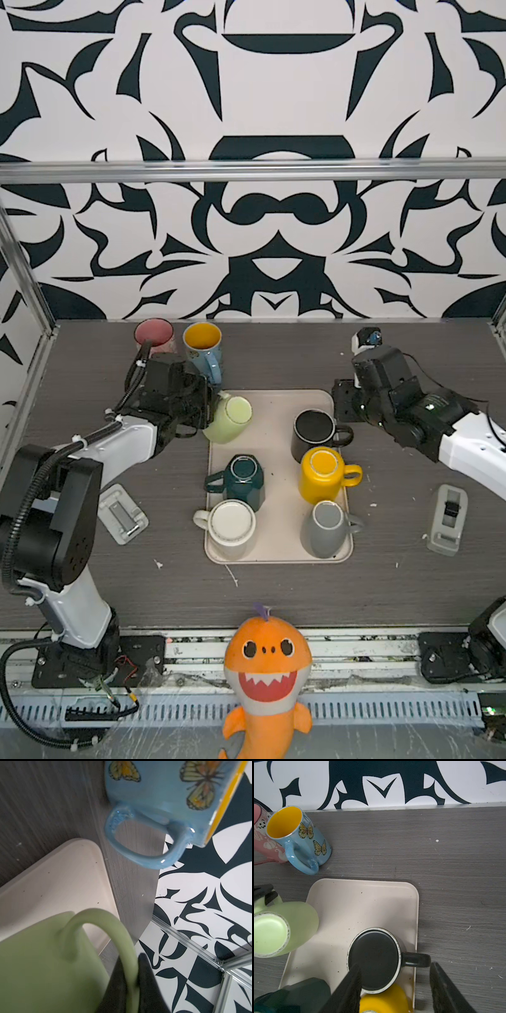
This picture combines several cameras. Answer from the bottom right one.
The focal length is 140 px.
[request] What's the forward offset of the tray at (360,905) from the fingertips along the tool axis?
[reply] 8.6 in.
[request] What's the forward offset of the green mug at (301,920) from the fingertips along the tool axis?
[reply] 5.3 in.
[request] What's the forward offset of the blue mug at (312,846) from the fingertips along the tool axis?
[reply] 11.0 in.
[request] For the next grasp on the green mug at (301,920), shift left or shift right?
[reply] Left.
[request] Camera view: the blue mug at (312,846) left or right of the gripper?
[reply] Left.
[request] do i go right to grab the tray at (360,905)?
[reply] No.
